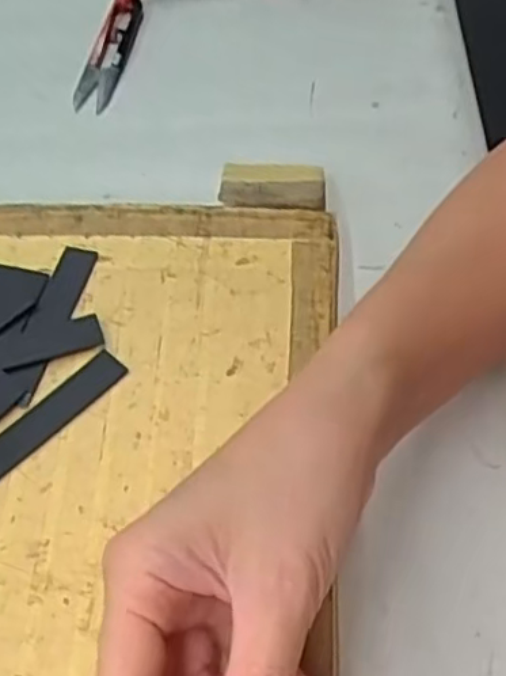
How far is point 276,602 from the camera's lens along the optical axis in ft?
0.687

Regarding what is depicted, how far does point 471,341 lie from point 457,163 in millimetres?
170

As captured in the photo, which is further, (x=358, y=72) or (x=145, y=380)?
(x=358, y=72)

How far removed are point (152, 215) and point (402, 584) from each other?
0.728ft

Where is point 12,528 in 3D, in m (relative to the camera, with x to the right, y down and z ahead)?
(-0.097, 0.076, 0.300)

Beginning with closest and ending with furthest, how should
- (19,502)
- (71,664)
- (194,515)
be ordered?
(194,515)
(71,664)
(19,502)

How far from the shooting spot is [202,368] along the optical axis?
34.6cm

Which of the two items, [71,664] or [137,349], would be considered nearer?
[71,664]

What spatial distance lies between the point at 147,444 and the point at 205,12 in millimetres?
333

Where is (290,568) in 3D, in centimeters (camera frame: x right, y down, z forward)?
(1.1, 6.5, 21.3)

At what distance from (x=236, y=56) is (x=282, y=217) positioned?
0.495 feet

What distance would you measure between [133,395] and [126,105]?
224 millimetres

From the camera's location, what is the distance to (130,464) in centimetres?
31.8

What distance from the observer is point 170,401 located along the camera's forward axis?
0.336 metres

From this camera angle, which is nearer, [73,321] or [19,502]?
[19,502]

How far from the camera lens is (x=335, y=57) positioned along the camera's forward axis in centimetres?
50.4

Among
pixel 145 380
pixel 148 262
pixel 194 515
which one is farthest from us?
pixel 148 262

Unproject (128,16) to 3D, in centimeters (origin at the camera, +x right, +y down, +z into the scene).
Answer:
(-7.9, -19.8, 52.9)

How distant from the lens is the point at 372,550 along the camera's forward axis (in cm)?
30.4

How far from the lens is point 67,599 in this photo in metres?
0.281

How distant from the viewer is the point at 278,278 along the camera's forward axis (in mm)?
378

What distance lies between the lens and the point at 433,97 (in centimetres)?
48.1

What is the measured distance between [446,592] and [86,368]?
183 millimetres
